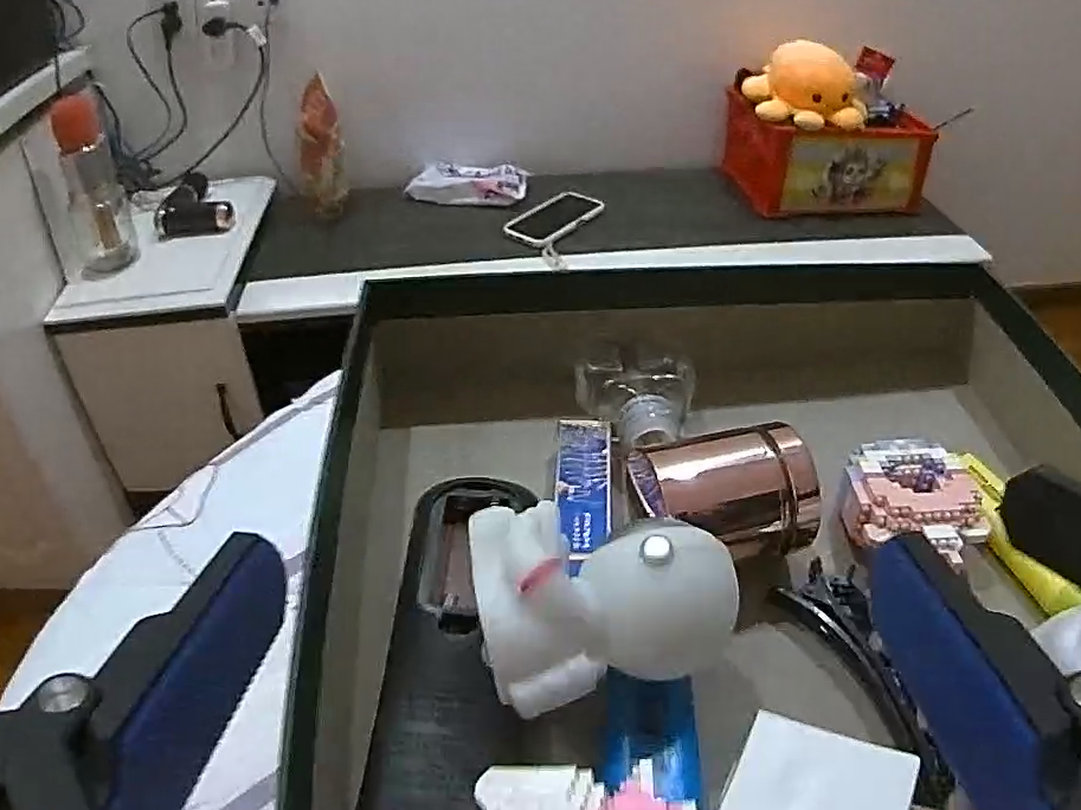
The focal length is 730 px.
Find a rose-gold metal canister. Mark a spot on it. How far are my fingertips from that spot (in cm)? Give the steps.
Where the fingertips would meet: pixel (569, 520), depth: about 13.1 cm
Rose-gold metal canister: pixel (726, 486), depth: about 20.6 cm
Forward = object depth - fingertip depth = 20.6 - 13.1 = 7.5 cm
Right of the fingertips: about 4.5 cm
Down from the fingertips: about 1.0 cm
Straight-line distance = sqrt(forward^2 + right^2 + down^2) = sqrt(7.5^2 + 4.5^2 + 1.0^2) = 8.8 cm
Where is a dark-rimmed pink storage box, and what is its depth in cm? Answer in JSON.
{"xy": [322, 559], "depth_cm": 17.8}
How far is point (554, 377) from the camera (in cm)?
29.4
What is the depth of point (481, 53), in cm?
110.4
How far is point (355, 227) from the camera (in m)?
1.069
